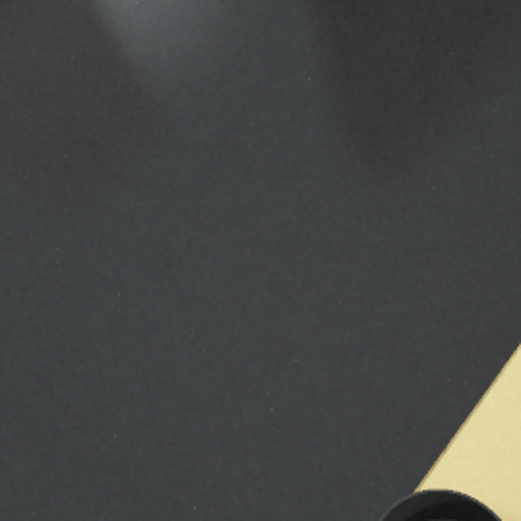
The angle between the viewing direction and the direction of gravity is 35 degrees.
